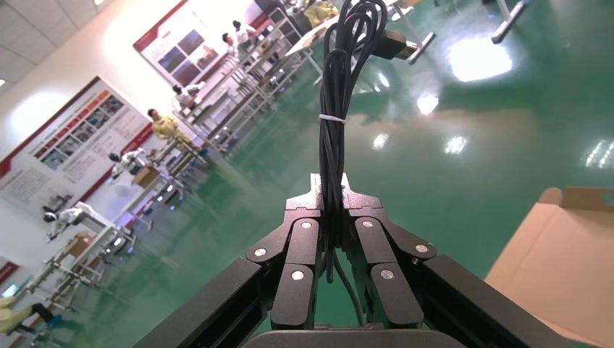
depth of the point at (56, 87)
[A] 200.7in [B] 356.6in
A
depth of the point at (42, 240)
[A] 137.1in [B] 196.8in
B
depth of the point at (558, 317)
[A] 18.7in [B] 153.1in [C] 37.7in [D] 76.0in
A
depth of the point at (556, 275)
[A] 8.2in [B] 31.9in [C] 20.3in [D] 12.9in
C
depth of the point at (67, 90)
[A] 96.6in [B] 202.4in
B
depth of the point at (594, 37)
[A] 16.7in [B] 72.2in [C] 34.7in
B
